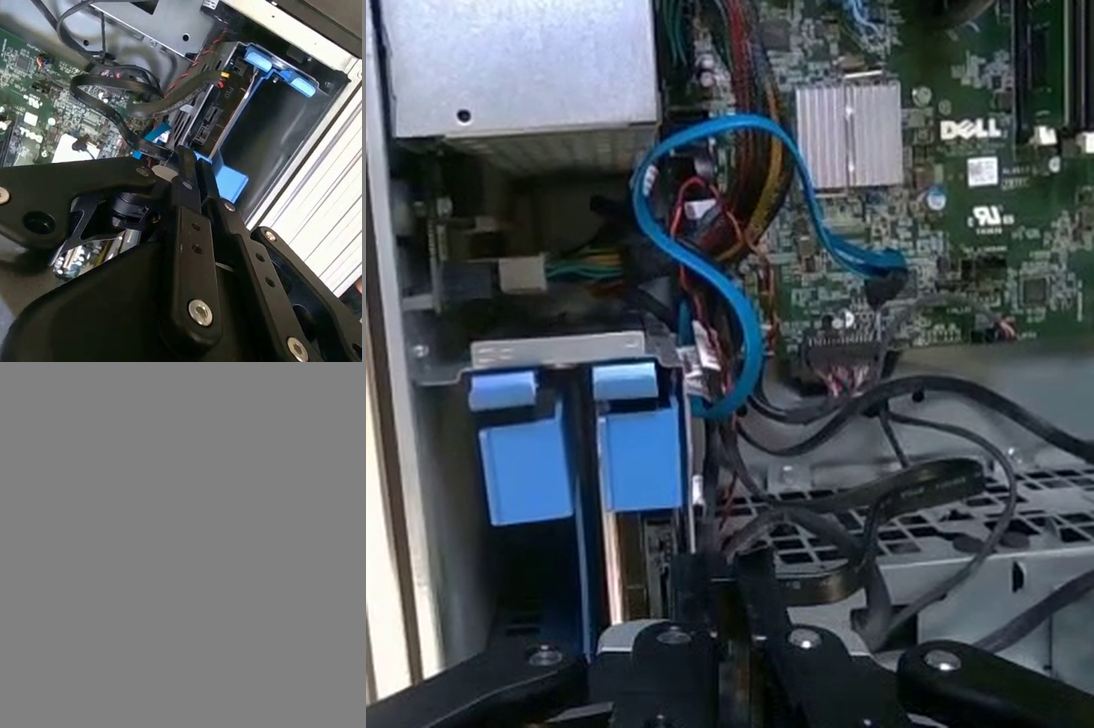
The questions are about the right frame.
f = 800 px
The point at (901, 529) is at a depth of 0.32 m.
The point at (560, 579) is at a depth of 0.32 m.
The point at (1074, 440) is at a depth of 0.36 m.
The point at (517, 574) is at a depth of 0.32 m.
